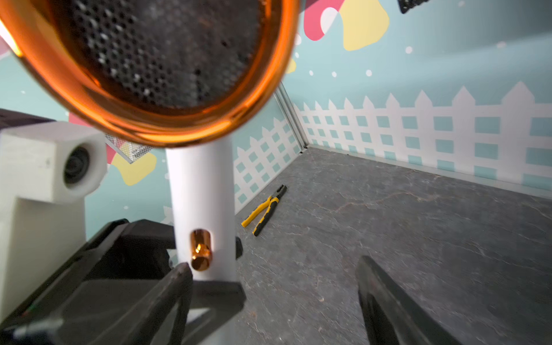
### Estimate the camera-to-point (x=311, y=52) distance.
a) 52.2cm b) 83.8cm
a

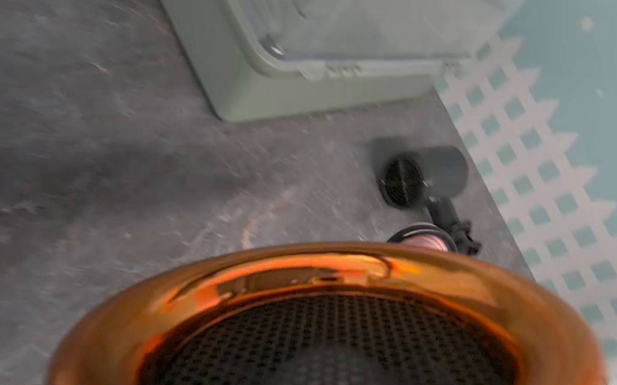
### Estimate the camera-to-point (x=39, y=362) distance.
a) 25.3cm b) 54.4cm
a

